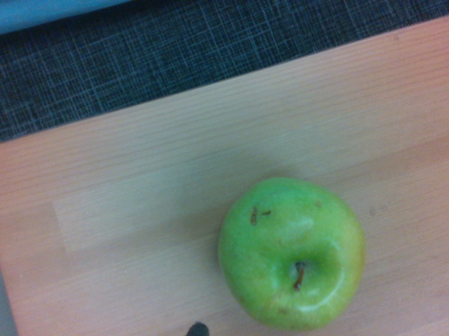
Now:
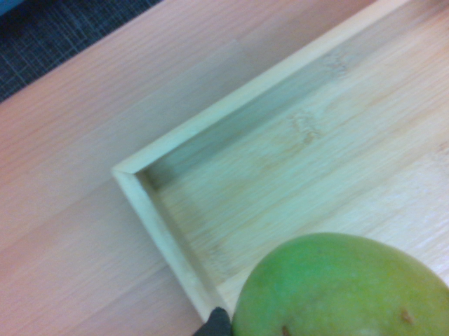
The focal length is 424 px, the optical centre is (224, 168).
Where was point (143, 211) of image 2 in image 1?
out of view
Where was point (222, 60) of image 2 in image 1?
out of view
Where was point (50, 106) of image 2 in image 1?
out of view
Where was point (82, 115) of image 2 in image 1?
out of view
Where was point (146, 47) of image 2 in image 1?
out of view
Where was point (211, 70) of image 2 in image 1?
out of view
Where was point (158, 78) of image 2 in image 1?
out of view
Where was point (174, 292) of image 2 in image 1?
out of view
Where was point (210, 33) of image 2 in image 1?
out of view
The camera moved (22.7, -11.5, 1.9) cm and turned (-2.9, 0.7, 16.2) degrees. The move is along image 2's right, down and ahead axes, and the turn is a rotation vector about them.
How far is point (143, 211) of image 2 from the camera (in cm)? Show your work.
Same point in image 1: out of view, so can't triangulate
Depth ≈ 19.1 cm
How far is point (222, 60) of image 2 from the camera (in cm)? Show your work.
Same point in image 1: out of view, so can't triangulate
Depth ≈ 21.4 cm
